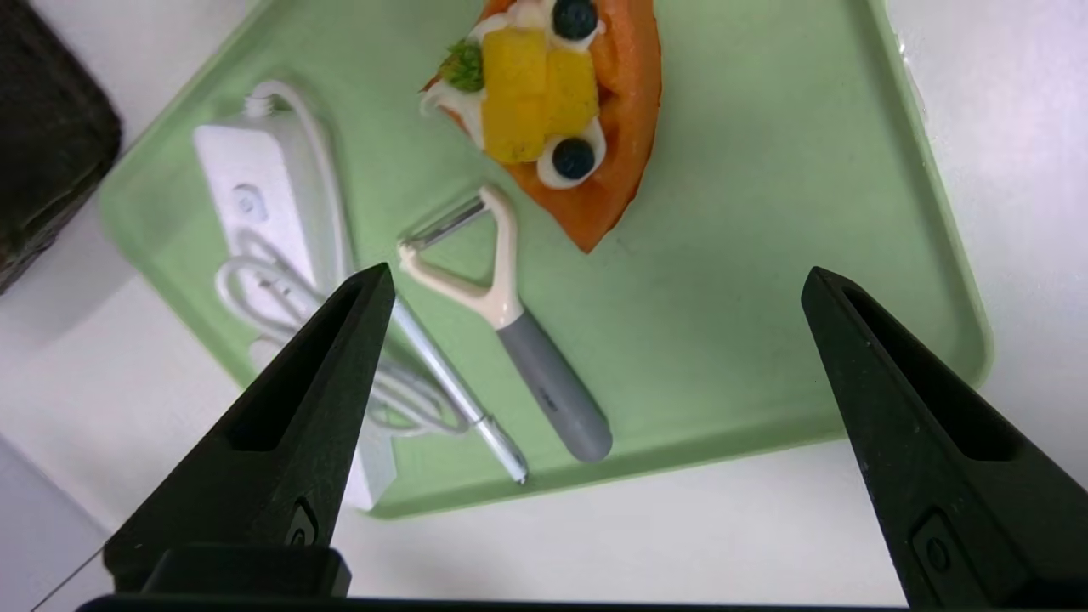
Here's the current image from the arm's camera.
At what distance from the camera does the dark basket appear? Report lengths in cm. A rough figure will do. Tell me briefly. -> Maybe 26 cm.
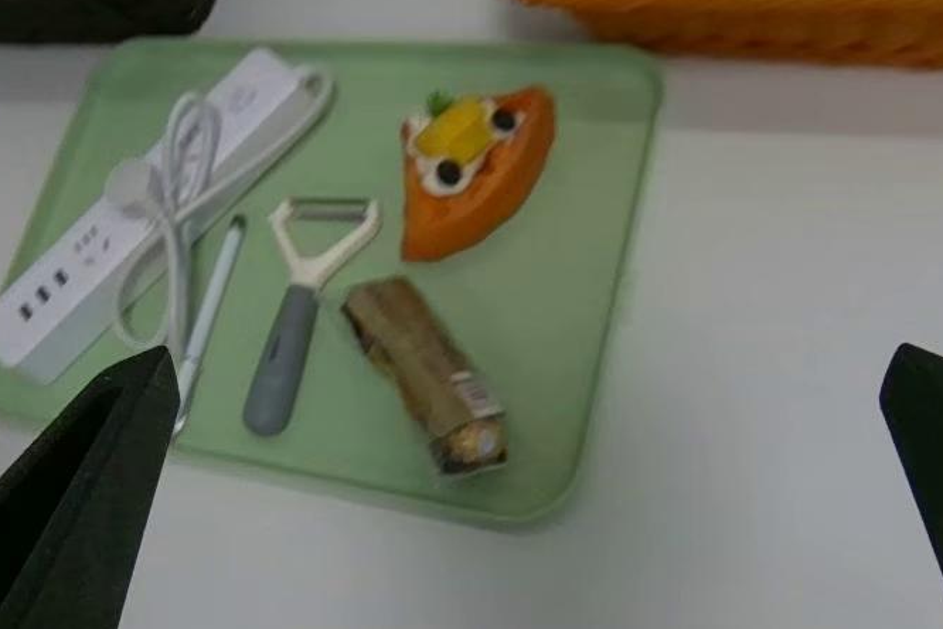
At what distance from the camera does the slim white pen appear? Report lengths in cm. A rough figure will do. Tell me briefly. -> Maybe 53 cm.
